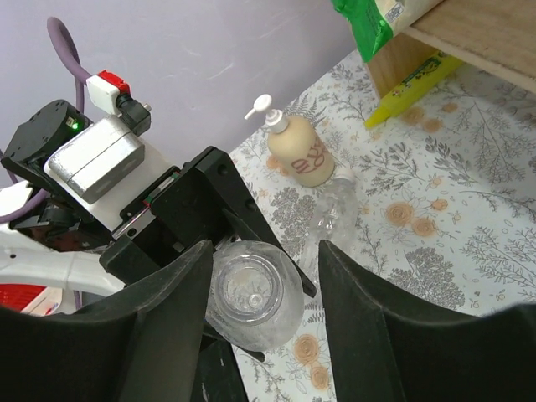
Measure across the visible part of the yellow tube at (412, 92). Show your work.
Physical span ≈ 3.9 cm
Edge pixels: (403, 81), (418, 99)
Span in pixels = √((418 − 403)² + (99 − 81)²) = 23 px
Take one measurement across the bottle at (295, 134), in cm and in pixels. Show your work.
Physical span ≈ 7.6 cm
Edge pixels: (273, 155), (309, 123)
Span in pixels = √((309 − 273)² + (155 − 123)²) = 48 px
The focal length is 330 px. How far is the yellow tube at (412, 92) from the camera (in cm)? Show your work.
Depth = focal length × physical span ÷ span in pixels = 330 × 3.9 ÷ 23 = 56.0 cm
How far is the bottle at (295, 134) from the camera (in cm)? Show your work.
Depth = focal length × physical span ÷ span in pixels = 330 × 7.6 ÷ 48 = 52.2 cm
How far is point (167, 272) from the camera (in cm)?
10.1
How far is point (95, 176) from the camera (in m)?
0.164
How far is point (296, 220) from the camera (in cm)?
57.9
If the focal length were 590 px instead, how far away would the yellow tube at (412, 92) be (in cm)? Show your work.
Depth = focal length × physical span ÷ span in pixels = 590 × 3.9 ÷ 23 = 100.0 cm
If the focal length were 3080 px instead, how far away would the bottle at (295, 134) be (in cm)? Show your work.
Depth = focal length × physical span ÷ span in pixels = 3080 × 7.6 ÷ 48 = 487.7 cm
